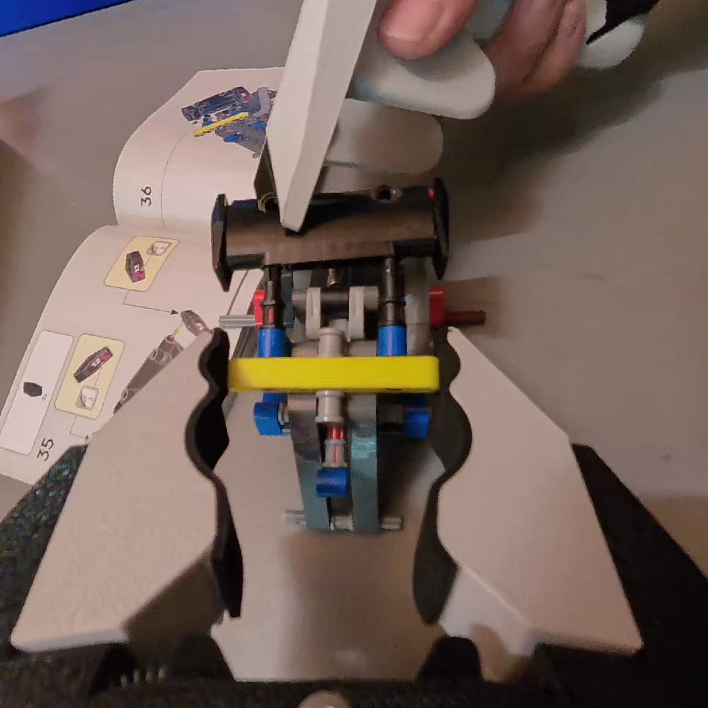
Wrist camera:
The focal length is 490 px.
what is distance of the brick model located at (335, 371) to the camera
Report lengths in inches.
Its depth is about 4.9 in.

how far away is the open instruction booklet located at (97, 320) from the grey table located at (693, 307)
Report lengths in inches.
I get 9.2 in.

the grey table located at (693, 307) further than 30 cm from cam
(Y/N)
N

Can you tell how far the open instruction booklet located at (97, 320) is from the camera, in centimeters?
21.5 cm.

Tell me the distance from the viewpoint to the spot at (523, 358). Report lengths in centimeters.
Close to 18.1 cm.

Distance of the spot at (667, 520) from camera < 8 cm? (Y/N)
N

